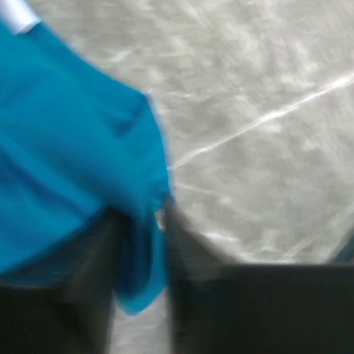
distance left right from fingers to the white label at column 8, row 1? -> left 6.1 centimetres
